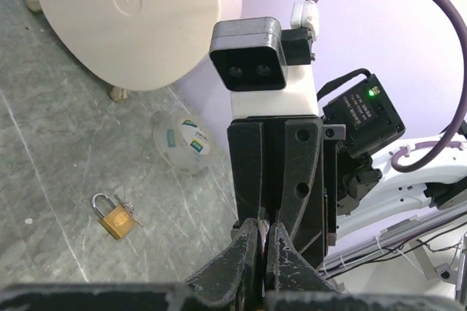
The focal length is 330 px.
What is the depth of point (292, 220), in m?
0.193
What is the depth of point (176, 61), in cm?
46.6
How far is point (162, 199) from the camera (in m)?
0.508
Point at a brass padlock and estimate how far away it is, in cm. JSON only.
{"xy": [117, 222], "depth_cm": 39.7}
